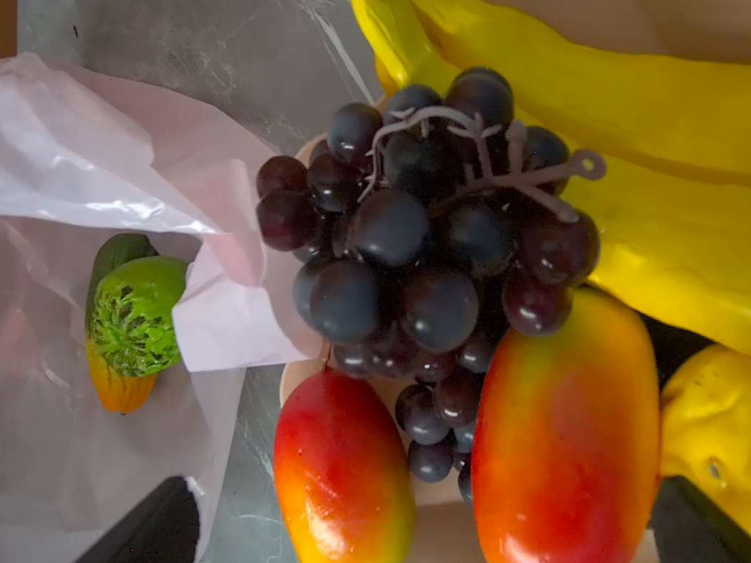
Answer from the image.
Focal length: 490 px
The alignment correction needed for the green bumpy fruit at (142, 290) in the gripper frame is 18.3 cm to the left and 7.9 cm down.
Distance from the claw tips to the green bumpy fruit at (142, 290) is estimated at 27.5 cm.
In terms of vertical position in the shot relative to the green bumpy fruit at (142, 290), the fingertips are further down.
